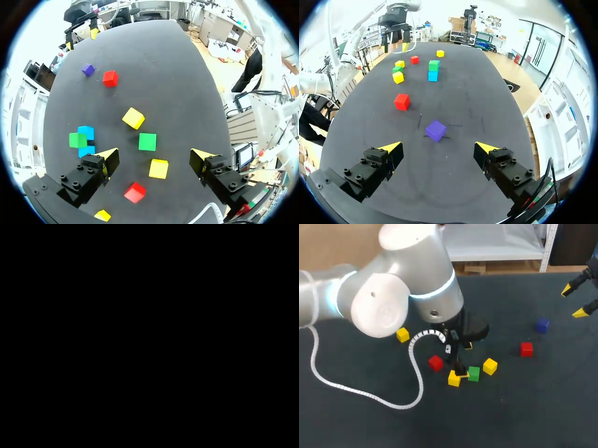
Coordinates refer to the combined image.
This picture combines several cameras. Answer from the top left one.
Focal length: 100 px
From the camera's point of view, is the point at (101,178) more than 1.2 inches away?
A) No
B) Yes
B)
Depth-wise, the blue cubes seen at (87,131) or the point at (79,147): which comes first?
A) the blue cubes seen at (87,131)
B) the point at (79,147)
B)
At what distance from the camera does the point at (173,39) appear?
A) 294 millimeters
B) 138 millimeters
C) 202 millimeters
A)
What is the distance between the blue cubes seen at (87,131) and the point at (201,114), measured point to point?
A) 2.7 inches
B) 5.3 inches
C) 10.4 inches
C)
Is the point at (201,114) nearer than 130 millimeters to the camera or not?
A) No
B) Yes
A)
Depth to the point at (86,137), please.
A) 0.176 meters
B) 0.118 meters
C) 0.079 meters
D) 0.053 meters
A)
